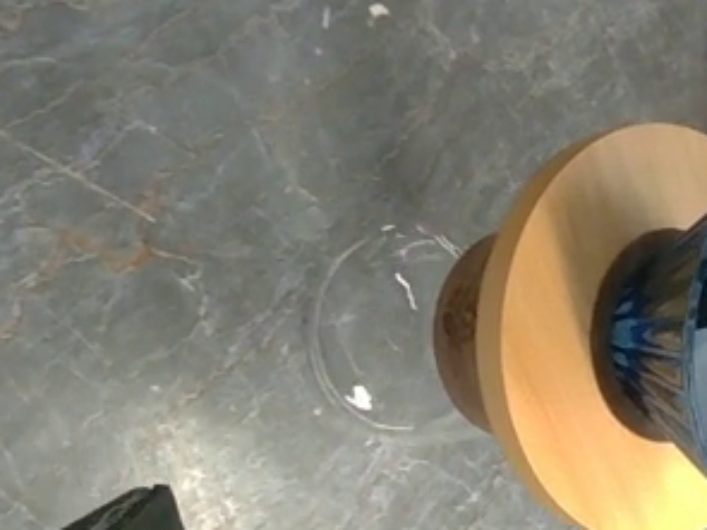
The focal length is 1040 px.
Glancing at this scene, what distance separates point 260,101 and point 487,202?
0.348ft

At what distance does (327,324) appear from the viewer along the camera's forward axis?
0.40m

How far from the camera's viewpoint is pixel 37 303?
350 millimetres

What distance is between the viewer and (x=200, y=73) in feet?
1.25

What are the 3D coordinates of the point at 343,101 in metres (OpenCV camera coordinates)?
(-0.002, -0.061, 0.407)

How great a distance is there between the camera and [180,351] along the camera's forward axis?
1.220ft

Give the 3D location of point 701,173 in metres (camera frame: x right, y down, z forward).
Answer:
(0.100, -0.026, 0.293)

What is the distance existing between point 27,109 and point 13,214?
0.112 feet

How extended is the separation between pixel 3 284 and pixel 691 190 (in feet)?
0.71

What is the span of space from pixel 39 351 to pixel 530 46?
0.782 feet

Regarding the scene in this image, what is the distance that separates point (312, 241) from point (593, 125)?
15.1 cm

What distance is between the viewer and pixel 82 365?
35.5 cm

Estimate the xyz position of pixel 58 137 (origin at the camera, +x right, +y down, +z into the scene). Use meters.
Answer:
(-0.094, -0.040, 0.355)

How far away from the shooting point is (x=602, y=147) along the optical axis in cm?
27.6

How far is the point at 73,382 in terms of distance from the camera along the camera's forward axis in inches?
13.91

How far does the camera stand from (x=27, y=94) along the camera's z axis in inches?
13.84

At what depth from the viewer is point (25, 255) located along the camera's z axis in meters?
0.35

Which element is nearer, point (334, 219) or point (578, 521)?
point (578, 521)

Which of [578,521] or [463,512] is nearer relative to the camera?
[578,521]

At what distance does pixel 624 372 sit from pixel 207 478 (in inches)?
6.82
